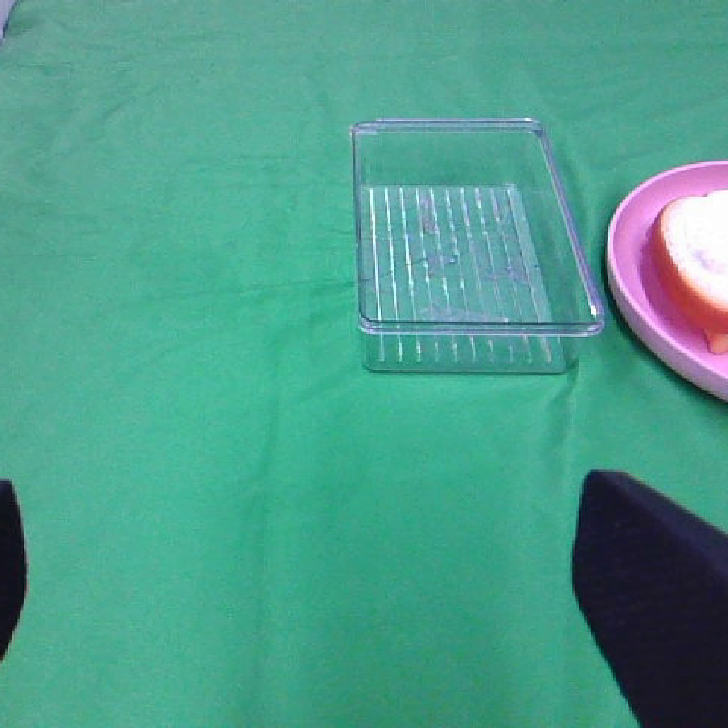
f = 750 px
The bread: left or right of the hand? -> right
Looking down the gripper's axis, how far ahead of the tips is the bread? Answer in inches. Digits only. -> 14.1
